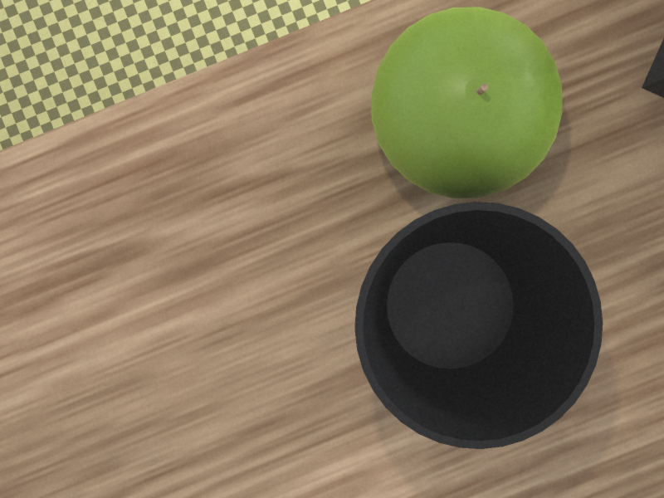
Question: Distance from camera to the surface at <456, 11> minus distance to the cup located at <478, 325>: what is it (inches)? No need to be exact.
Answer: -2

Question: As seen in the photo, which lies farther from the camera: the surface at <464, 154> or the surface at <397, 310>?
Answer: surface at <397, 310>

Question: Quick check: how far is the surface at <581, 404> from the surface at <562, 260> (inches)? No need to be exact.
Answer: 4

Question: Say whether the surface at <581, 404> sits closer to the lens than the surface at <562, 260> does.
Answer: no

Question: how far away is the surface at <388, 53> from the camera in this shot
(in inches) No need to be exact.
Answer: 14

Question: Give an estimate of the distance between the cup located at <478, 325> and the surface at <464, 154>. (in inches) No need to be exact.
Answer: 4

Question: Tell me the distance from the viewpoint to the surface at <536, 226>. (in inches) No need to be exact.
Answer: 13

